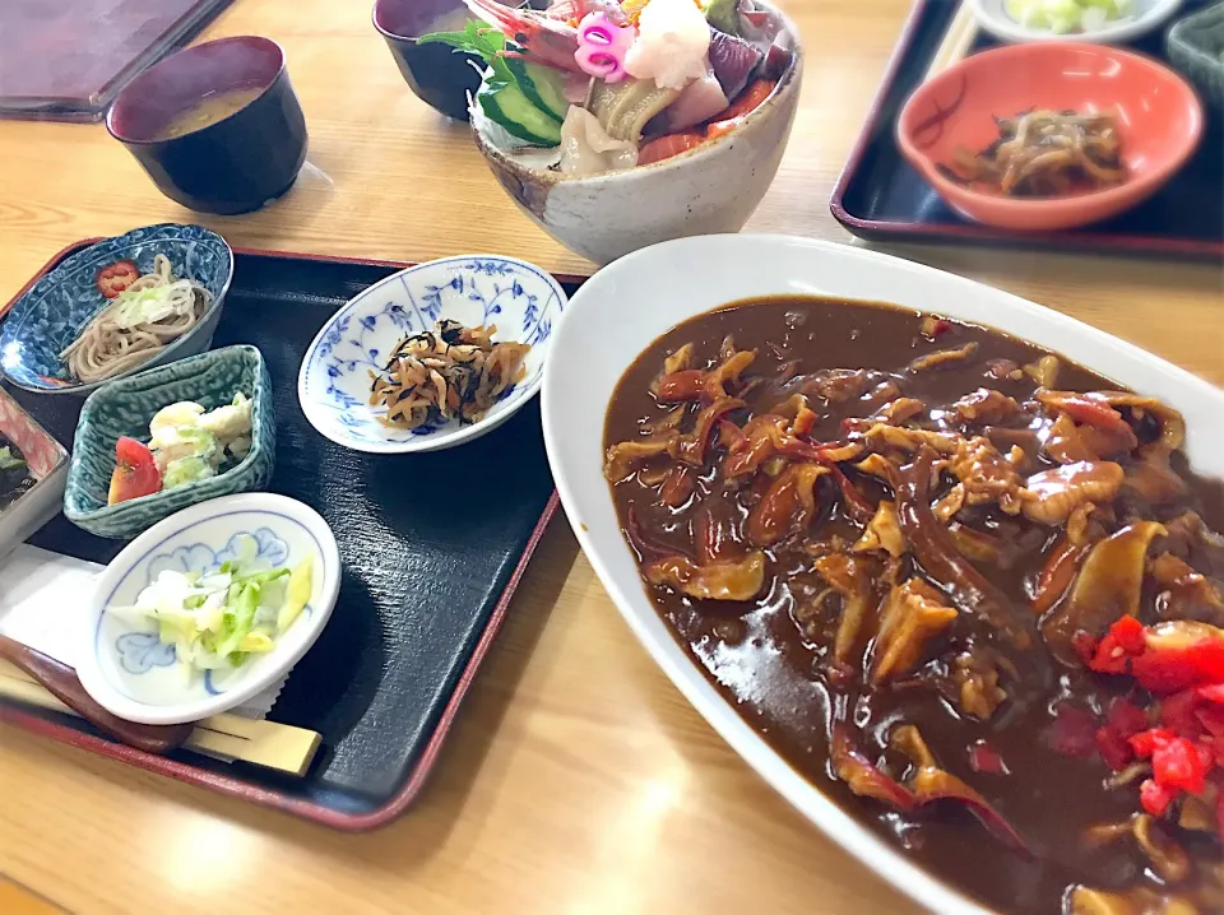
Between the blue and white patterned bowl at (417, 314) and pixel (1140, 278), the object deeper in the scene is the blue and white patterned bowl at (417, 314).
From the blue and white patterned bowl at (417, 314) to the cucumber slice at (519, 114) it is 4.7 inches.
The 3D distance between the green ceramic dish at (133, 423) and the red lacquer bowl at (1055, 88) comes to 18.3 inches.
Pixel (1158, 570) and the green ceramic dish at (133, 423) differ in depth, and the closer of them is pixel (1158, 570).
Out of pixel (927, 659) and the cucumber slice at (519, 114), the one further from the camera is the cucumber slice at (519, 114).
